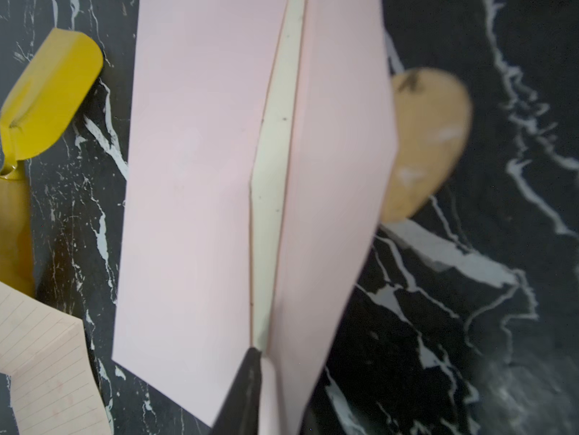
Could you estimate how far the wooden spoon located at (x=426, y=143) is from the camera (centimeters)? 8.3
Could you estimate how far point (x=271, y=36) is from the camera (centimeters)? 10.2
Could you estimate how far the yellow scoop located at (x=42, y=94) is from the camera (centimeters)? 14.3
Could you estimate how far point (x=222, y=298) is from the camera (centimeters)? 11.3
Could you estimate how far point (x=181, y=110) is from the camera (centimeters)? 12.4
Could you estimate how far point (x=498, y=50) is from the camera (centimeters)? 7.6
